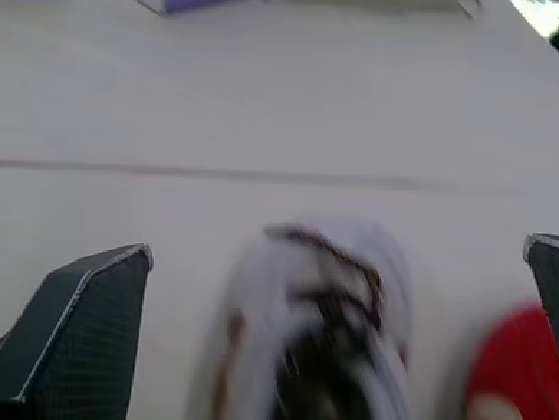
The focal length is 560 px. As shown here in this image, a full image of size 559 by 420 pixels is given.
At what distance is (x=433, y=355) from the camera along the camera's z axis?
0.233 meters

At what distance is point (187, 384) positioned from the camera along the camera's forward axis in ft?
0.682

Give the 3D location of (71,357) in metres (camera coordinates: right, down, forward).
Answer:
(-0.026, 0.018, 0.068)

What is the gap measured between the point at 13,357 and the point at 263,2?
1.673 ft

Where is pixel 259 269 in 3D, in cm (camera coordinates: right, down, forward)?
(-0.9, 2.6, 24.1)

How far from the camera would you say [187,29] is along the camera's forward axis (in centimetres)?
45.7

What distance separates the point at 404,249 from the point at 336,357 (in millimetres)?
99

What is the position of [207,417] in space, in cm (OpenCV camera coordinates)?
(-2.6, 7.5, 19.9)

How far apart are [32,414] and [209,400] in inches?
6.03

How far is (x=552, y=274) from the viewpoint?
0.092 meters

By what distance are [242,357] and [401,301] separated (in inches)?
3.15

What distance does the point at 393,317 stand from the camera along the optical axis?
233 millimetres

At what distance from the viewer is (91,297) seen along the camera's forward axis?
0.076 m

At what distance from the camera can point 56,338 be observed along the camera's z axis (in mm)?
66

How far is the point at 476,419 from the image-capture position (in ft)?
0.625

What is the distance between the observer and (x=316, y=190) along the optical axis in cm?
31.5
